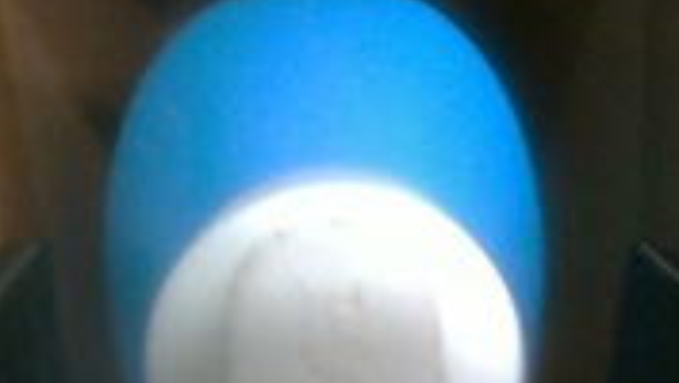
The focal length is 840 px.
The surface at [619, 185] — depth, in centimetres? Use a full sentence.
Along the camera's viewing axis, the surface at [619, 185] is 13.5 cm out.
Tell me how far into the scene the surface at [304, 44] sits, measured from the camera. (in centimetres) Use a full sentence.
The surface at [304, 44] is at a depth of 9.4 cm.
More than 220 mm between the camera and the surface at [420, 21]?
no
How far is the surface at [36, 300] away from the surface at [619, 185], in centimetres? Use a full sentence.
As the crow flies, the surface at [36, 300] to the surface at [619, 185] is 9.1 cm.
